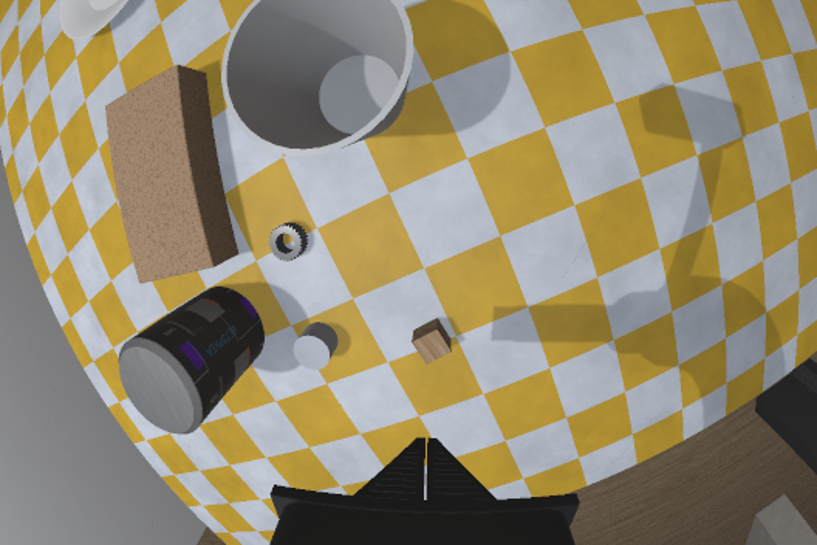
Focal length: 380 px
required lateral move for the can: left
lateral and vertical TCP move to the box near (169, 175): left 185 mm and up 125 mm
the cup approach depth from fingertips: 117 mm
